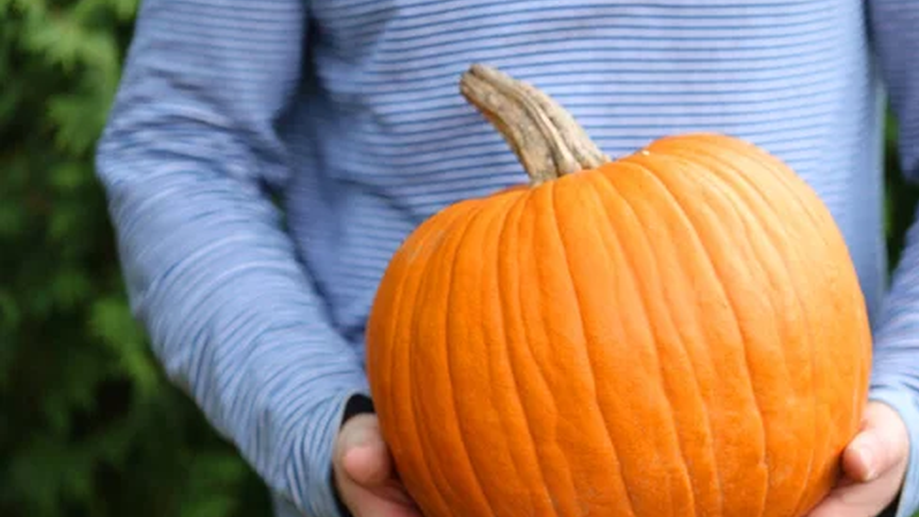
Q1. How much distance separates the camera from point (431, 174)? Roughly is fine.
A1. about 1.4m

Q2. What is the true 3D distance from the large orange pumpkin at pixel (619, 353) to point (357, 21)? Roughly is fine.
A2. about 0.3m

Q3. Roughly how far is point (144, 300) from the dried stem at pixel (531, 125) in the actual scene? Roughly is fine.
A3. about 0.3m

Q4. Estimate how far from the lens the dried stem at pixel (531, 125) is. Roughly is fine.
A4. about 1.3m

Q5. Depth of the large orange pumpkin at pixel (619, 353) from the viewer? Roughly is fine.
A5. about 1.2m

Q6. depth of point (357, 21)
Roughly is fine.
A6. about 1.4m

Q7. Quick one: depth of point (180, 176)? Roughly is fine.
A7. about 1.5m

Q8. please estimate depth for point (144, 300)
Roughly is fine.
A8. about 1.5m

